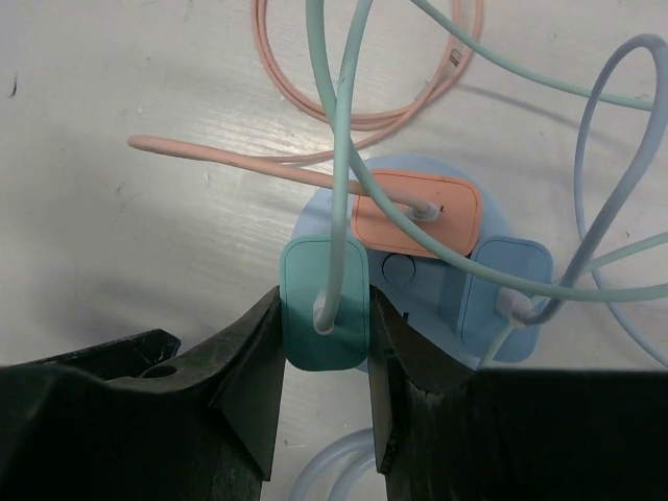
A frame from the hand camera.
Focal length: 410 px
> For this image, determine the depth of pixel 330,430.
The depth is 21.9 cm.
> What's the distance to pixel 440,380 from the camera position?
7.0 cm, roughly.
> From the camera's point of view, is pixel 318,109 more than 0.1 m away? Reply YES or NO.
YES
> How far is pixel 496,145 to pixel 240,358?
Straight line: 16.7 cm.
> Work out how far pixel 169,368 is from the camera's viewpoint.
Roughly 7.7 cm from the viewpoint.
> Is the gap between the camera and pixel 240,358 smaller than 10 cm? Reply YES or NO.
YES
